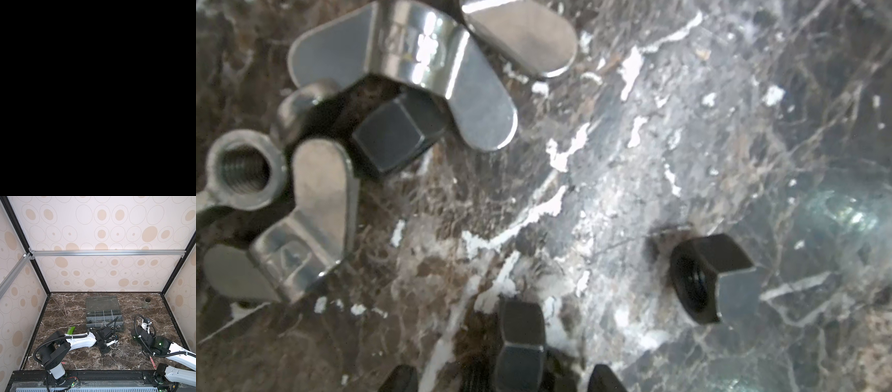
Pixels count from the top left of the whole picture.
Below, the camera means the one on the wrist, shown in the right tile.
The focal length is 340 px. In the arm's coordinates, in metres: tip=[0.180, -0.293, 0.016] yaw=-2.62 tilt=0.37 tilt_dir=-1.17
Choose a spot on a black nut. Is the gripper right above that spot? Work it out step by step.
Black nut: pixel (703, 275)
Where the gripper would land: (498, 368)
Gap right in the image ≈ 0.052 m
Gap up in the image ≈ 0.031 m
Image right, in the arm's axes = (cos(yaw), sin(yaw)) = (cos(-2.62), sin(-2.62)) = (-0.867, -0.498)
Image up, in the arm's axes = (-sin(yaw), cos(yaw)) = (0.498, -0.867)
Move = gap right × image right + gap up × image up = 0.052 × (-0.867, -0.498) + 0.031 × (0.498, -0.867) = (-0.030, -0.053) m
Goal = tip + move = (0.180, -0.293) + (-0.030, -0.053) = (0.150, -0.346) m
Length of the move = √((-0.030)² + (-0.053)²) = 0.061 m
Lined up (within 0.02 m)? 0.061 ≥ 0.02, so no
